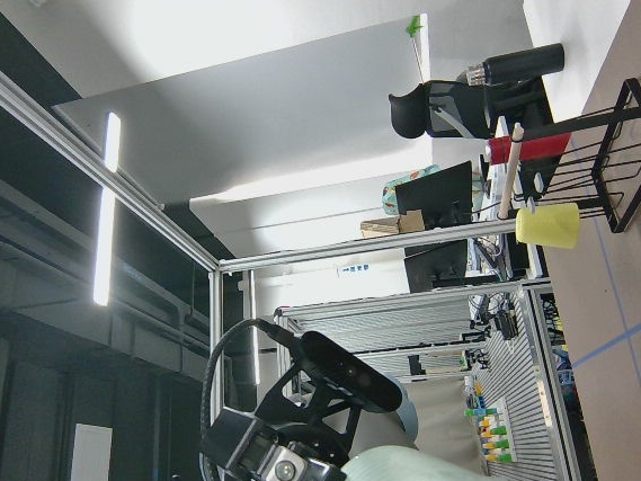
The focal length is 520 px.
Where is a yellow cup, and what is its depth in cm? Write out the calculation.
Position in the image: (552, 225)
Endpoints: (548, 205), (548, 246)
Size in the image = 246 − 205 = 41 px
True size ≈ 6.6 cm
Depth = focal length × true size / size in the image = 520 × 6.6 / 41 = 83.7 cm
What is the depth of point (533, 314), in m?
1.876
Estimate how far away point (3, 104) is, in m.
0.794
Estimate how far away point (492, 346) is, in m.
2.691
